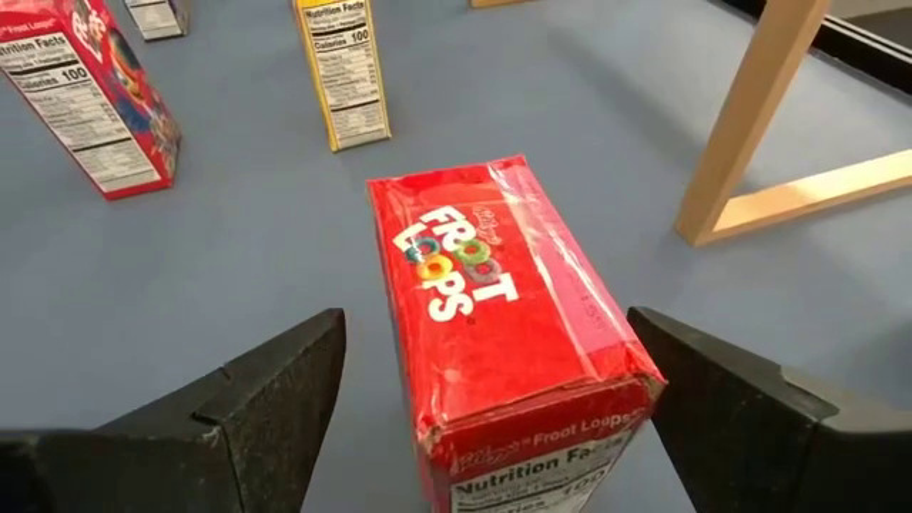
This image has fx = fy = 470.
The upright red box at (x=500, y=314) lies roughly 3 centimeters from the fingertips.
